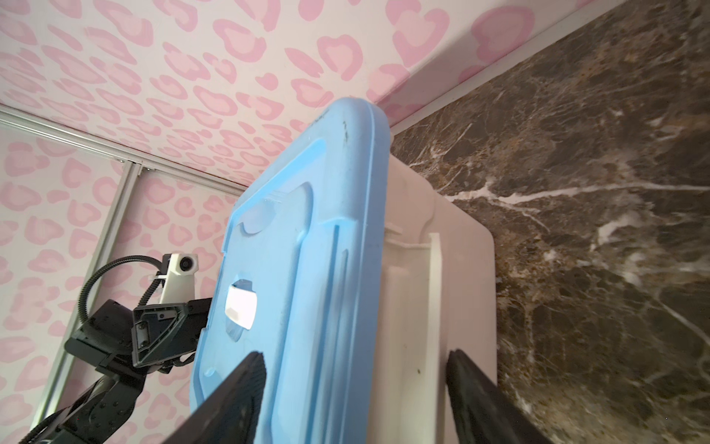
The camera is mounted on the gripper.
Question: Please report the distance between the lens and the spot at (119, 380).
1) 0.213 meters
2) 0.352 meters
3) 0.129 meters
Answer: 2

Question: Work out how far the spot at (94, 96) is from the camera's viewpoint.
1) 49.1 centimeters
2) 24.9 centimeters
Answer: 1

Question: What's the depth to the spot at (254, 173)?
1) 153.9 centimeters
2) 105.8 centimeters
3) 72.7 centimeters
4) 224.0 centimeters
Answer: 3

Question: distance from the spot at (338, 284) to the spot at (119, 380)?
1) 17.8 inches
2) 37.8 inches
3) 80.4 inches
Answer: 1

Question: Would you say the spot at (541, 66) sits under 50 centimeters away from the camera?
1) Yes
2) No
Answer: 1

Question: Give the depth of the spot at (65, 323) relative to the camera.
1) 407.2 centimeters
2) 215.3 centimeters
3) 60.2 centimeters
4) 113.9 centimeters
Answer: 3

